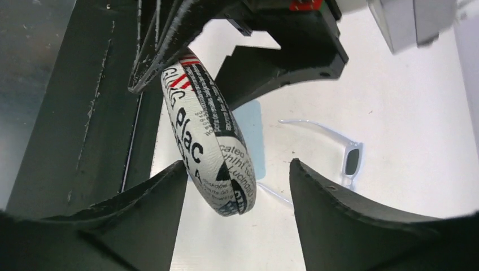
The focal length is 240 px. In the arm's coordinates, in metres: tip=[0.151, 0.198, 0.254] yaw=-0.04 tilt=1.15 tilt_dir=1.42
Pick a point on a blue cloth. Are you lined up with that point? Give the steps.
Blue cloth: at (255, 130)
Going straight down, the gripper lands at: (235, 165)
Gap right in the picture ~ 0.092 m
Gap up in the picture ~ 0.095 m
Picture right, in the arm's axes = (cos(yaw), sin(yaw)) = (cos(-0.04), sin(-0.04)) = (0.999, -0.040)
Picture up, in the arm's axes = (-sin(yaw), cos(yaw)) = (0.040, 0.999)
Move = gap right * picture right + gap up * picture up = 0.092 * (0.999, -0.040) + 0.095 * (0.040, 0.999) = (0.096, 0.091) m
Target = tip + move = (0.151, 0.198) + (0.096, 0.091) = (0.247, 0.289) m
Length of the move = sqrt(0.096**2 + 0.091**2) = 0.132 m
Lined up (within 0.02 m)? 0.132 >= 0.02, so no
